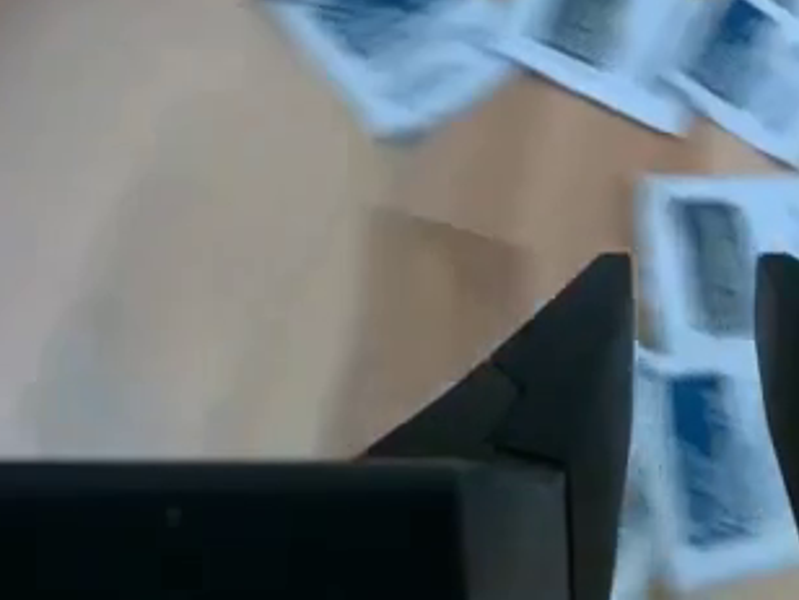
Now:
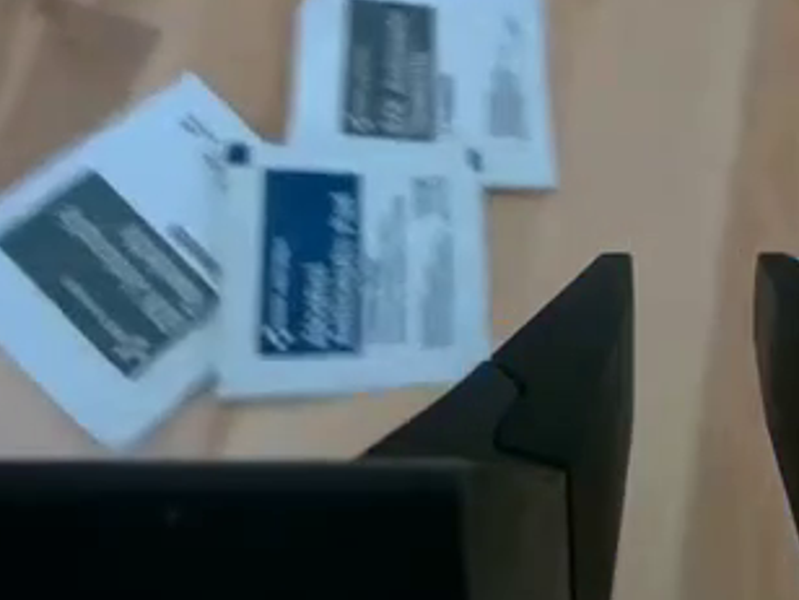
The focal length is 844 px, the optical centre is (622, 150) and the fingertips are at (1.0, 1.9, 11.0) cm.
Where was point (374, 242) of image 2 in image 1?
[744, 431]
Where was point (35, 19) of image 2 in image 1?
[432, 252]
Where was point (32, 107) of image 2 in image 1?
[455, 337]
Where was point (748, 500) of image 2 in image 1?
out of view
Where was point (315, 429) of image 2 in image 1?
out of view
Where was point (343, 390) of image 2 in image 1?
[748, 570]
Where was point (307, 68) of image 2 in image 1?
[660, 275]
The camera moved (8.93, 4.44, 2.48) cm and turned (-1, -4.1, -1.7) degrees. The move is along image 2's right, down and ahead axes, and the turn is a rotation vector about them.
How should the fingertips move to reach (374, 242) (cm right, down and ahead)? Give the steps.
In image 1: (744, 431)
Lens distortion: small
Without the rotation = (744, 431) rotated by (1, 4.1, 1.7) degrees = (797, 423)
Disparity in x = 797 − 374 = 423 px
Pixels from centre = 797 − 622 = 175 px
Depth = (focal length × move right − pixels from centre × move ahead) / disparity = (844 × 8.93 − 175 × 2.48) / 423 = (7536.92 − 434) / 423 = 7102.92 / 423 = 16.8 cm
Right of the camera = (x − centre x) × depth / focal length = (374 − 622) × 16.8 / 844 = -4.9 cm
Down from the camera = (y − centre y) × depth / focal length = (242 − 150) × 16.8 / 844 = 1.8 cm
Offset = (right, down, depth) − fingertips = (-4.9, 1.8, 16.8) − (1.0, 1.9, 11.0) = (-5.9, -0.1, 5.8) cm
Between the fingers? no
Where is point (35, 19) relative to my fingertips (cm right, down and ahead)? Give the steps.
In image 1: (432, 252)
Lens distortion: small
Without the rotation = (432, 252) rotated by (1, 4.1, 1.7) degrees = (492, 231)
Disparity in x = 492 − 35 = 457 px
Pixels from centre = 492 − 622 = -130 px
Depth = (focal length × move right − pixels from centre × move ahead) / disparity = (844 × 8.93 − (-130) × 2.48) / 457 = (7536.92 − (-322.4)) / 457 = 7859.32 / 457 = 17.2 cm
Right of the camera ≈ -12.2 cm
Down from the camera ≈ -2.7 cm
Offset = (right, down, depth) − fingertips = (-12.2, -2.7, 17.2) − (1.0, 1.9, 11.0) = (-13.2, -4.6, 6.2) cm
Between the fingers? no
